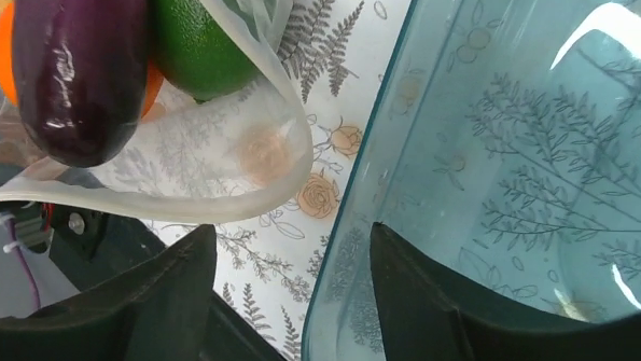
[request] If this photo were printed on thin paper, held up to a light and viewed from the back, on which side would the eggplant be: right or left?
[reply] right
[request] If this image were projected onto a see-through screen, is the eggplant on the right or left for viewers on the projector's side?
[reply] left
